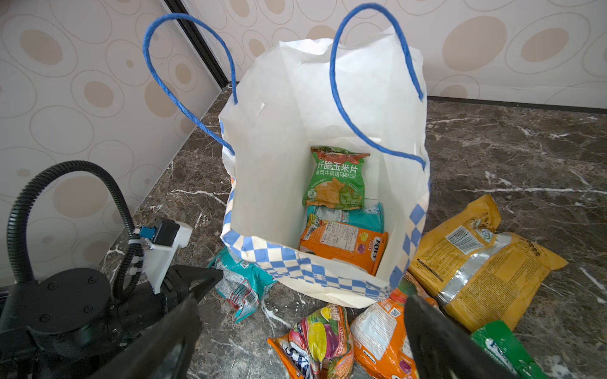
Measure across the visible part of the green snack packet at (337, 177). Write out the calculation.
True size ≈ 10.6 cm
Edge pixels: (312, 175), (363, 181)
Apparent size = √((363 − 312)² + (181 − 175)²) = 51 px
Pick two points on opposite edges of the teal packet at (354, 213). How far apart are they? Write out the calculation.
True size ≈ 14.8 cm
Edge pixels: (308, 207), (383, 217)
Apparent size = √((383 − 308)² + (217 − 207)²) = 76 px
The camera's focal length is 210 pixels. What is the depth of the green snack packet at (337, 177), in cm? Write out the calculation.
Distance from the camera = focal length × true size ÷ apparent size = 210 × 10.6 ÷ 51 = 43.6 cm
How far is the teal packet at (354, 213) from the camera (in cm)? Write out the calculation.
Distance from the camera = focal length × true size ÷ apparent size = 210 × 14.8 ÷ 76 = 40.9 cm
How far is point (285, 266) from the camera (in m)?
0.190
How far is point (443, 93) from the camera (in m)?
0.538
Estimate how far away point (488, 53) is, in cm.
44.0
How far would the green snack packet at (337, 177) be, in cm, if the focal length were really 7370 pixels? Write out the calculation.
Distance from the camera = focal length × true size ÷ apparent size = 7370 × 10.6 ÷ 51 = 1531.8 cm
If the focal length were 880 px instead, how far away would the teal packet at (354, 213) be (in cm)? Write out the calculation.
Distance from the camera = focal length × true size ÷ apparent size = 880 × 14.8 ÷ 76 = 171.4 cm
